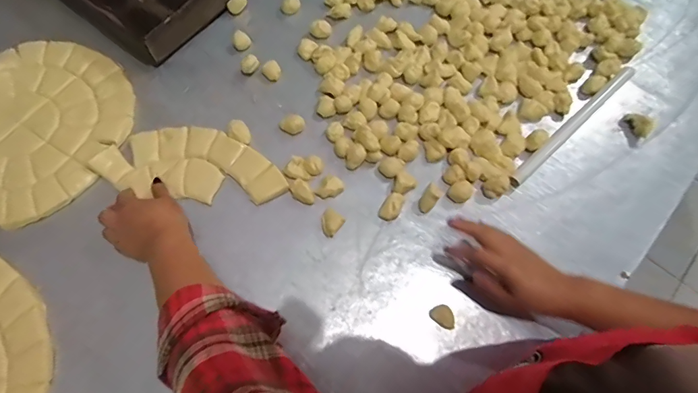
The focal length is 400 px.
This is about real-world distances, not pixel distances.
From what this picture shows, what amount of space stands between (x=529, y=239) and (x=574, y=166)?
5.57 inches

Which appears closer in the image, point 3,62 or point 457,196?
point 457,196

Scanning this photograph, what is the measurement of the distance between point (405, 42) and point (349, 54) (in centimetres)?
9.8

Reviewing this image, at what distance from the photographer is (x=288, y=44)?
2.213ft

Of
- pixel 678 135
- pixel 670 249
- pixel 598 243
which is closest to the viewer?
pixel 598 243

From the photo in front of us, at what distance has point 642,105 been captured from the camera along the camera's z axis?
650 millimetres

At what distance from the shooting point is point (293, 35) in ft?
2.238

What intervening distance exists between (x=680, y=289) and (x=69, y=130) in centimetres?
181.6

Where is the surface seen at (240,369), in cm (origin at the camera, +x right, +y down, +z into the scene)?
(-8.2, 13.1, 29.8)

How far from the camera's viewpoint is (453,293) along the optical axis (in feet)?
1.759

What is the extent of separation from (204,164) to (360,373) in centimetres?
36.1

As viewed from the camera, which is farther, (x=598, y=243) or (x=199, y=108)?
(x=199, y=108)

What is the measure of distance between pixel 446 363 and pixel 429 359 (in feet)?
0.066

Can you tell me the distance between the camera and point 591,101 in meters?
0.638

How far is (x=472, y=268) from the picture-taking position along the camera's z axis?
487 millimetres

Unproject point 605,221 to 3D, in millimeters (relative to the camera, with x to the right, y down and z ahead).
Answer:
(367, 36, 581)

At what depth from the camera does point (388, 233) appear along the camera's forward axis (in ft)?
1.835

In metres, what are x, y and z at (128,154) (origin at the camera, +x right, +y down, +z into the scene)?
(-0.325, -0.061, 0.580)

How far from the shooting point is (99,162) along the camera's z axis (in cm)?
57.3

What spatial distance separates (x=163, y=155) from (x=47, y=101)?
219 mm

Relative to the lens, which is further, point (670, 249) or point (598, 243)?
point (670, 249)

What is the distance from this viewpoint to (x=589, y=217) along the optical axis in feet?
1.913

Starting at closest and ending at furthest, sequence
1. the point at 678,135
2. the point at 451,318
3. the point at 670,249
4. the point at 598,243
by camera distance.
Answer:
1. the point at 451,318
2. the point at 598,243
3. the point at 678,135
4. the point at 670,249
